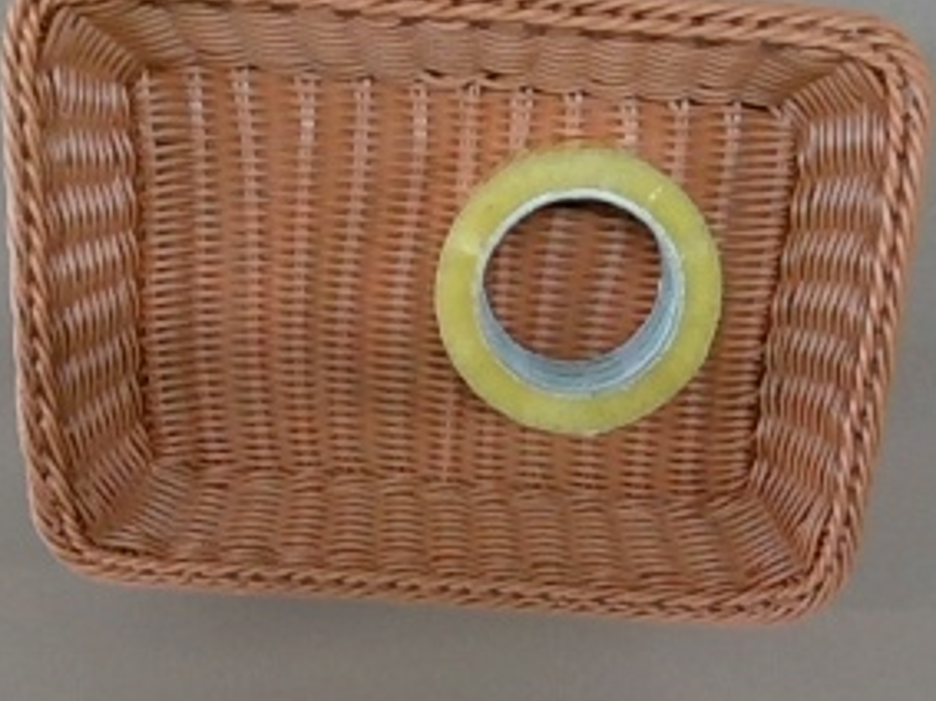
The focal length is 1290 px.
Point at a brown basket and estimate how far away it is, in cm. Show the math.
Pixel: (253, 147)
Edges: (16, 258), (893, 320)
Span in the image = √((893 - 16)² + (320 - 258)²) = 879 px
Physical span ≈ 33.6 cm
Depth = focal length × physical span / span in the image = 1290 × 33.6 / 879 = 49.3 cm
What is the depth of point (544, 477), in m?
0.579
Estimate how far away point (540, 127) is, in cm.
52.6
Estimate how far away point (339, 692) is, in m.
0.616
